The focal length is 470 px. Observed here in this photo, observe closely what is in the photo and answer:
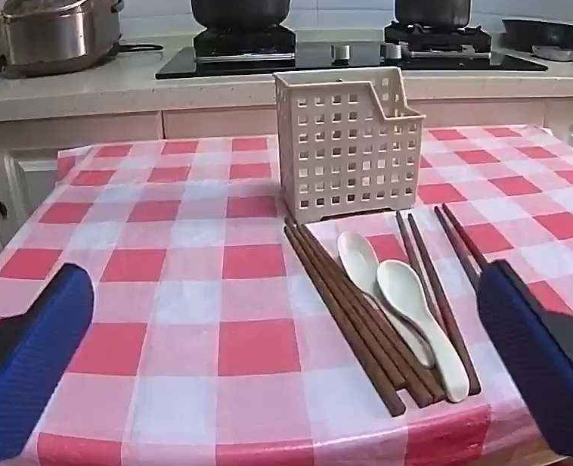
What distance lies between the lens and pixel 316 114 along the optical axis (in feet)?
1.441

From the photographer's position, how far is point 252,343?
336mm

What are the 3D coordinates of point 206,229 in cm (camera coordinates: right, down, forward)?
(-8.4, -0.3, 48.9)

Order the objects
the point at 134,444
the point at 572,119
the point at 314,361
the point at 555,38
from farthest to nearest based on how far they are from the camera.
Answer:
the point at 555,38 > the point at 572,119 > the point at 314,361 > the point at 134,444

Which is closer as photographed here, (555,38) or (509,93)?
(509,93)

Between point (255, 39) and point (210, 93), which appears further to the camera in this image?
point (255, 39)

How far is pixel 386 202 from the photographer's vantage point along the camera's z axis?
19.88 inches

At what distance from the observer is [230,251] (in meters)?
0.451

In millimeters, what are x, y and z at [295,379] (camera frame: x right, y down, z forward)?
(6, 99, 304)

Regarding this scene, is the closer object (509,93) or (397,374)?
(397,374)

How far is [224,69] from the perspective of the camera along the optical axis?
80.5 cm

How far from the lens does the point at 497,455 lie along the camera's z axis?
0.927 ft

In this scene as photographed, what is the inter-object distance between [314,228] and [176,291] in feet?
0.540

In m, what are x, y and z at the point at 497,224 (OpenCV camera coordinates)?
(0.228, -0.002, 0.474)

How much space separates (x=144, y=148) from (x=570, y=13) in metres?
1.470

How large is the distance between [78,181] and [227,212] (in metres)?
0.248

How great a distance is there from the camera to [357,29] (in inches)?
49.15

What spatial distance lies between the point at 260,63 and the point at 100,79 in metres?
0.316

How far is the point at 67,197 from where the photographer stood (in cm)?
55.8

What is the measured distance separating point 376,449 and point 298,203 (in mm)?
280

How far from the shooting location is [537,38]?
1.084 meters

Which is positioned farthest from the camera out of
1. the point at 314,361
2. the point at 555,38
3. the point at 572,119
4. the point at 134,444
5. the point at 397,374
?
the point at 555,38

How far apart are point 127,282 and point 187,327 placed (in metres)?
0.086
